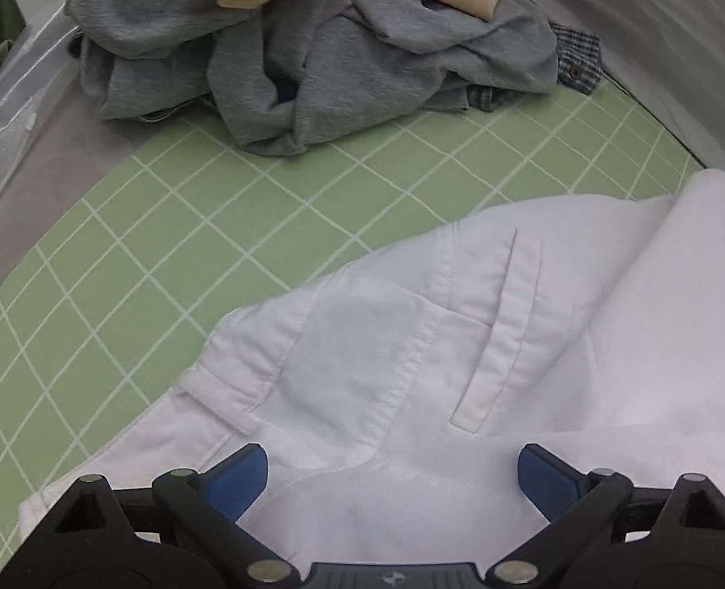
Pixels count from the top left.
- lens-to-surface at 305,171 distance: 253 millimeters
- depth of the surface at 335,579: 53 millimeters
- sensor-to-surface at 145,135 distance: 266 millimeters
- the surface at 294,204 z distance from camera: 242 millimeters
